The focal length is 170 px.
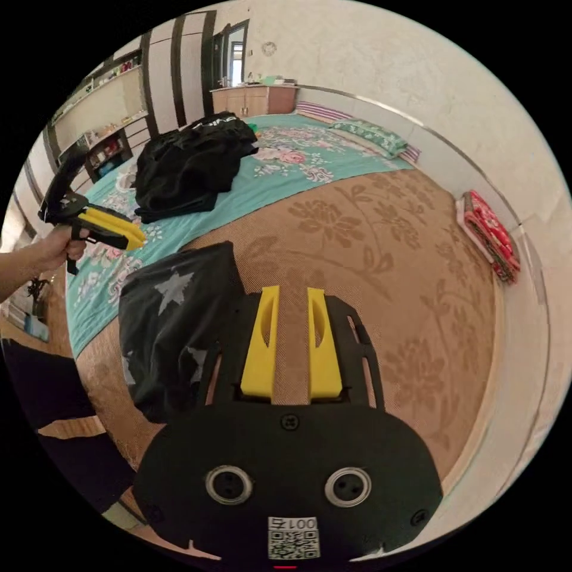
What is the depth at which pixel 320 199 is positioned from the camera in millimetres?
482

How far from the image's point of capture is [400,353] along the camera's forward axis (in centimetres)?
30.1

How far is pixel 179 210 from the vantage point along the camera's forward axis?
14.85 inches

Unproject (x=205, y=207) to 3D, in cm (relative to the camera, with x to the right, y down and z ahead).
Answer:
(-23.3, -23.6, 40.1)

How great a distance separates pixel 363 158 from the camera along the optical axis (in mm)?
719

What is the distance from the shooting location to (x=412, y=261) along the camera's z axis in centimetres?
41.8

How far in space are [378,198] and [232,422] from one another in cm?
74.6

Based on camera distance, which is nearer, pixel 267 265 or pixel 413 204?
pixel 267 265

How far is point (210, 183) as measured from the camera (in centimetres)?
40.0

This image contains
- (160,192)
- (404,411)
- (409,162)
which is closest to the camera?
(404,411)

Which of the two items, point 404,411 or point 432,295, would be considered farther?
point 432,295

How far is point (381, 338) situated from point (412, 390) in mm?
147

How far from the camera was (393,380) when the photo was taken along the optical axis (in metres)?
0.276

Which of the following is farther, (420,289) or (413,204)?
(413,204)

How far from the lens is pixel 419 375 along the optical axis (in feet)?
0.919

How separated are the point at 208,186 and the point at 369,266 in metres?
0.502

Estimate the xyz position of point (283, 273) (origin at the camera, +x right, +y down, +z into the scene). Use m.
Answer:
(-0.011, -0.039, 0.353)

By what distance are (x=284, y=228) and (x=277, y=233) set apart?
2.5 centimetres

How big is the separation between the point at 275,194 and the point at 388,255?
38.1 centimetres

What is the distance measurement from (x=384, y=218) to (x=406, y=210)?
0.184 metres

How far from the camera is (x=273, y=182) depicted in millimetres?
491

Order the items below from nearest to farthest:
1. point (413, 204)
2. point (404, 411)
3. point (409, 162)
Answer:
1. point (404, 411)
2. point (413, 204)
3. point (409, 162)

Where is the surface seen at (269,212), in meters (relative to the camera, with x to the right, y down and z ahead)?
(-0.056, -0.218, 0.432)
